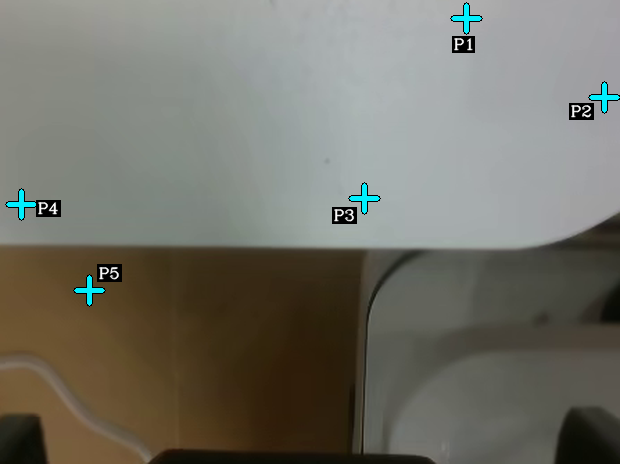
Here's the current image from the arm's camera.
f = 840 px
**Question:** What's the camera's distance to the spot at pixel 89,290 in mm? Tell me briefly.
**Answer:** Depth: 284 millimetres.

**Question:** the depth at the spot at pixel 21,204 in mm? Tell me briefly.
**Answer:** Around 220 millimetres.

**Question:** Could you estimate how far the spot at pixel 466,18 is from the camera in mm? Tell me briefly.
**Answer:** About 189 millimetres.

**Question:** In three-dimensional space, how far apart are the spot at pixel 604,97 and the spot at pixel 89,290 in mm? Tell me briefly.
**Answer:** Roughly 174 millimetres.

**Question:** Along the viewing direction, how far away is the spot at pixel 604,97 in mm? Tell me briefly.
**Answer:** Around 199 millimetres.

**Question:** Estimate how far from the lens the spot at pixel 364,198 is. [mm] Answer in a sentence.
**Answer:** I'd say 215 millimetres.

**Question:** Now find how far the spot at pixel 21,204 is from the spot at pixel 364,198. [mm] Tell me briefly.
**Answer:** Straight line: 90 millimetres.

